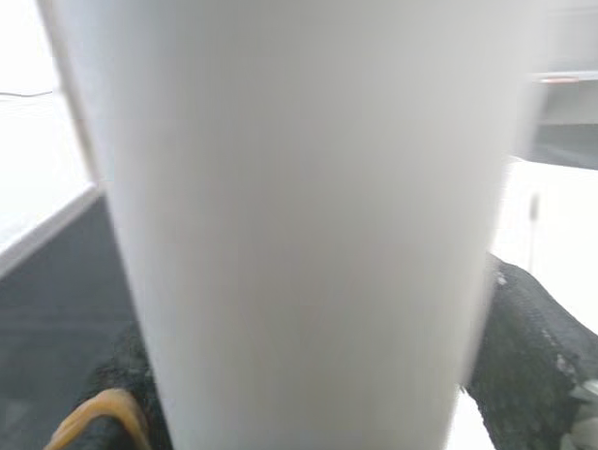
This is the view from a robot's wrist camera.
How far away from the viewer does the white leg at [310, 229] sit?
1.8 inches
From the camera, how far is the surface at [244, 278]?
1.9 inches
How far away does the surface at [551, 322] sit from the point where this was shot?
2.4 inches
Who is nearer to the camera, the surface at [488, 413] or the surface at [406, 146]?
the surface at [406, 146]
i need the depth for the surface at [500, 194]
2.0 inches
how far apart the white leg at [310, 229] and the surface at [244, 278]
0.4 inches
